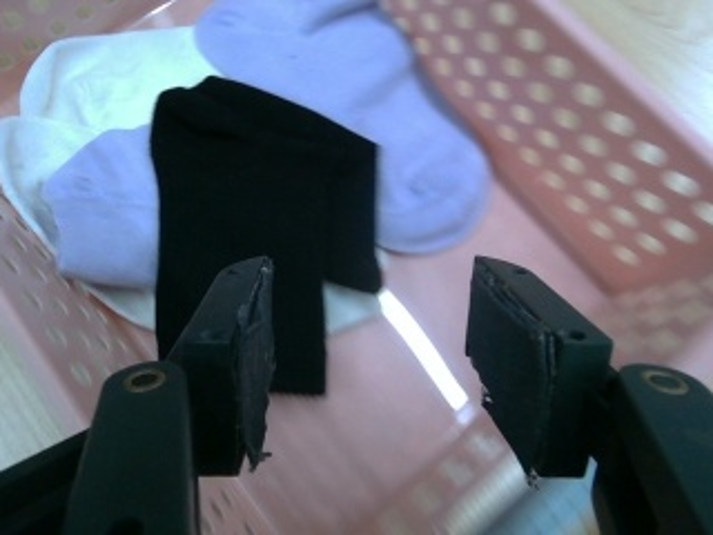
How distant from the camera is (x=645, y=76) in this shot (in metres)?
0.267

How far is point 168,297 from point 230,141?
3.06 inches

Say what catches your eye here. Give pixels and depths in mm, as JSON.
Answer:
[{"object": "lavender sock", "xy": [96, 219], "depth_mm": 196}, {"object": "black sock", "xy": [259, 210], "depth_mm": 213}, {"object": "white sock", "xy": [101, 85], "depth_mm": 237}]

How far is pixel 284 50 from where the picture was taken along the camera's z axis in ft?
0.806

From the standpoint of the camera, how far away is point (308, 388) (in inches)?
7.77

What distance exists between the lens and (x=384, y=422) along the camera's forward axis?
213 mm

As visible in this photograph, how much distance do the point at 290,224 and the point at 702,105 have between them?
0.228m

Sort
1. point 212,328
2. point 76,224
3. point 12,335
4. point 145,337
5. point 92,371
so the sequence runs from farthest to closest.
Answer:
1. point 145,337
2. point 76,224
3. point 92,371
4. point 12,335
5. point 212,328

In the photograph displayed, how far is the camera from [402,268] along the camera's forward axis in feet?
0.754

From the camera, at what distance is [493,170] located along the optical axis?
0.803ft

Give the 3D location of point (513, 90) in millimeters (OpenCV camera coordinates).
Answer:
(66, -75, 209)

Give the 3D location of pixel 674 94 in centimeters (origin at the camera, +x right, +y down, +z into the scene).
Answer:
(16.8, -9.2, 26.5)

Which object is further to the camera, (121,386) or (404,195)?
(404,195)

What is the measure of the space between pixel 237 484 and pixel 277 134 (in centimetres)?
15.8

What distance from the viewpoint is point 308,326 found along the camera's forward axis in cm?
20.1

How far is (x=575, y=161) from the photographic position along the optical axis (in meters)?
0.206

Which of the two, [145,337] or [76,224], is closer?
[76,224]

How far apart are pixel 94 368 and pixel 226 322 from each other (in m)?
0.109
